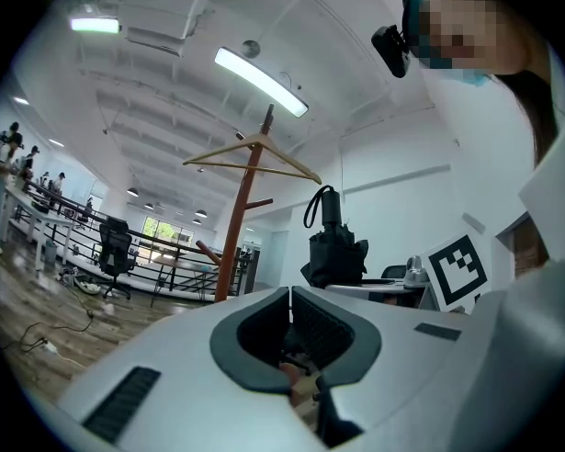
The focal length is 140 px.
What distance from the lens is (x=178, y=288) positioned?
2.476 meters

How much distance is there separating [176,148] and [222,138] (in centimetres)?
147.2

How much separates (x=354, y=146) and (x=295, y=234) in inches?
63.54

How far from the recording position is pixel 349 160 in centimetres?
169.4

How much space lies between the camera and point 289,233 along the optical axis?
2.325 meters

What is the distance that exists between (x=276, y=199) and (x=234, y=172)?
6.126 feet

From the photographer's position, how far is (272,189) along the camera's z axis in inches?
124.46

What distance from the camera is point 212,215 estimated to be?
489.6 cm

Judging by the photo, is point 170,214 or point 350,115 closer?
point 350,115

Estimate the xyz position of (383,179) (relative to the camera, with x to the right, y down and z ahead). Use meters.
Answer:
(1.115, -0.509, 1.276)

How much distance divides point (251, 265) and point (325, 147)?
283.9 cm

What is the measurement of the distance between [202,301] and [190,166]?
3645 mm

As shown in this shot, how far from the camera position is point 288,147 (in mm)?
2645

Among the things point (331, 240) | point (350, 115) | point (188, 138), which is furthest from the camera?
point (188, 138)

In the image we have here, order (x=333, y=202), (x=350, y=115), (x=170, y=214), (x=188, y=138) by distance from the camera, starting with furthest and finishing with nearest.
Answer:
(x=170, y=214) > (x=188, y=138) > (x=350, y=115) > (x=333, y=202)

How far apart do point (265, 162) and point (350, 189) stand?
2.514 metres

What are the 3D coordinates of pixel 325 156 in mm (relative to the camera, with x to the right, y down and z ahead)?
(708, -1144, 2072)

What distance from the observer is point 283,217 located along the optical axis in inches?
122.99

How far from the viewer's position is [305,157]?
8.227ft

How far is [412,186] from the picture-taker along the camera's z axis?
104.3 cm

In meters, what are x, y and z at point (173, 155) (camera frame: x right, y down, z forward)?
(-3.028, -1.908, 3.007)

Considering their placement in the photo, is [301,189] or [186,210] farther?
[186,210]

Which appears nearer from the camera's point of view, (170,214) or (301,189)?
(301,189)
